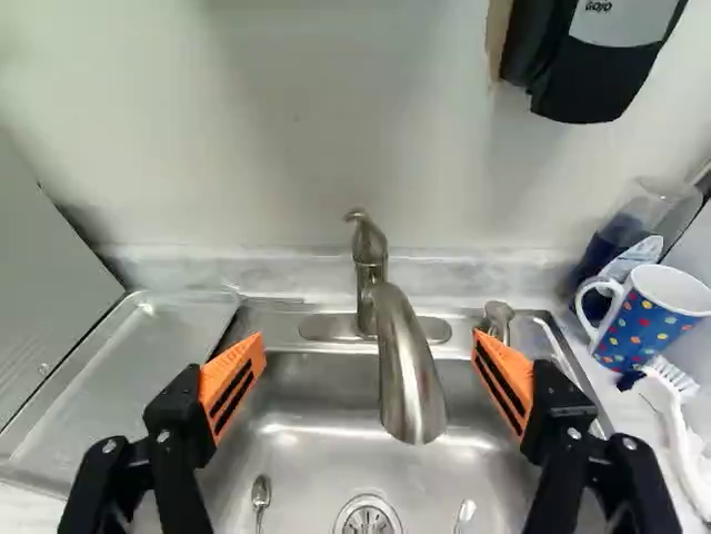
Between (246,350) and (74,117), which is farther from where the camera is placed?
(74,117)

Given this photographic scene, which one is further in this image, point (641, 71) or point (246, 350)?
point (641, 71)

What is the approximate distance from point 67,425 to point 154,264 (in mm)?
278

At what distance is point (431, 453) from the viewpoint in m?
0.49

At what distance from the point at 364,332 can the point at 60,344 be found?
0.48 m

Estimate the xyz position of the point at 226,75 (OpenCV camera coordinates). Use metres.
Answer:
(-0.170, -0.247, 0.320)

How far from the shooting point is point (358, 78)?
1.029 ft

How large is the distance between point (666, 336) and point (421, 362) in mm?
342

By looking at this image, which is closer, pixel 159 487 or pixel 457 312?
pixel 159 487

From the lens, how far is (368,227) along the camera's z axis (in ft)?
1.07

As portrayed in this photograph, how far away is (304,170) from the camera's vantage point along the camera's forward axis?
0.39 m

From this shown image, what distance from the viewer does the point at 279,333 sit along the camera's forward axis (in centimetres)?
46.9

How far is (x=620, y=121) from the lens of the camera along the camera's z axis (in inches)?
12.59

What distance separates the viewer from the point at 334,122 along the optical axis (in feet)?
1.14

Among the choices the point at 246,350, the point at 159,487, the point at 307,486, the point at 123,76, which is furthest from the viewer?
the point at 307,486

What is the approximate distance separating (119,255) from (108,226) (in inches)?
2.19

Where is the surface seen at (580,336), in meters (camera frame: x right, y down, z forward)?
(0.353, 0.096, 0.433)

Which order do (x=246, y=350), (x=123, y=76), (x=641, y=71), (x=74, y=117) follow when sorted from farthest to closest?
(x=74, y=117) → (x=123, y=76) → (x=641, y=71) → (x=246, y=350)

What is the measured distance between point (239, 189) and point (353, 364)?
0.34 metres

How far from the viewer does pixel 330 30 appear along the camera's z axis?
286mm

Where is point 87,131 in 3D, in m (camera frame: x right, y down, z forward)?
(-0.405, -0.213, 0.373)

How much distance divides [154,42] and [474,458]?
77.4cm

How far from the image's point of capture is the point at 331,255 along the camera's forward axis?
47.5cm
